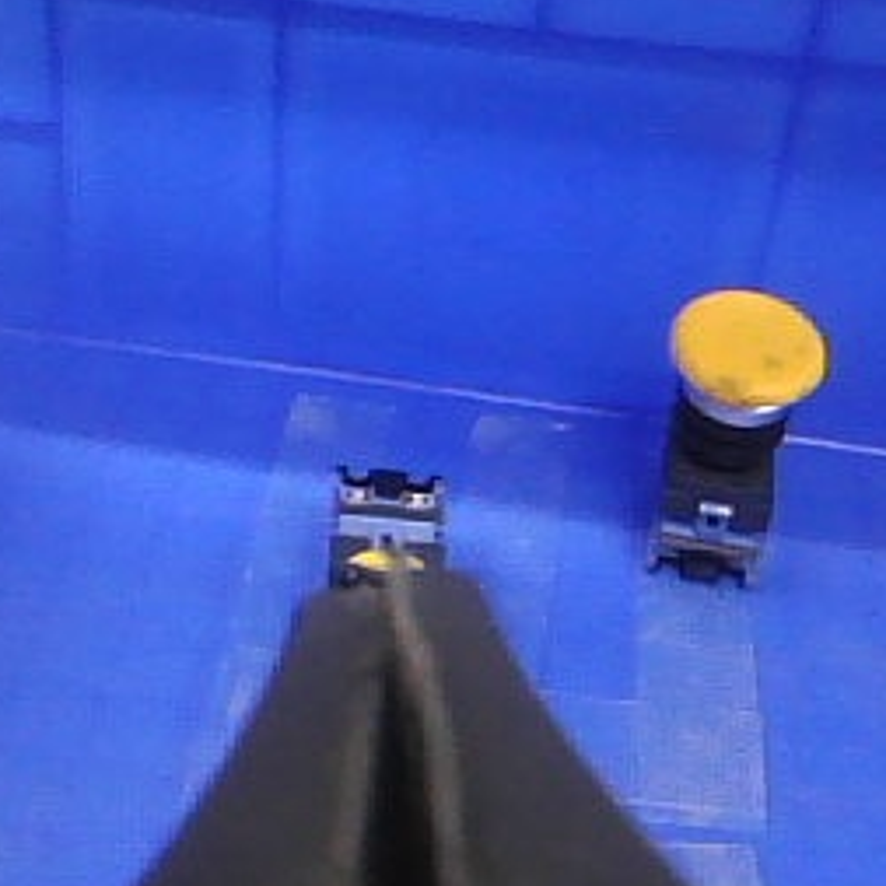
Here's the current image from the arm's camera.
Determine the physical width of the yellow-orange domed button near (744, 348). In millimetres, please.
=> 36 millimetres.
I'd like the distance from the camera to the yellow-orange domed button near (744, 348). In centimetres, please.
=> 41.7 centimetres.
